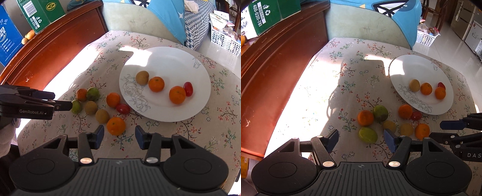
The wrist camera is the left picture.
Operator: would the glossy red tomato near 123,108 be more than 48 millimetres across
Robot: no
Operator: I'm trying to figure out if the bench near 57,55 or the glossy red tomato near 123,108 is closer to the camera. Which?
Robot: glossy red tomato
Operator: Tell me how long the glossy red tomato near 123,108 is, end to end. [millimeters] Number only.
Robot: 28
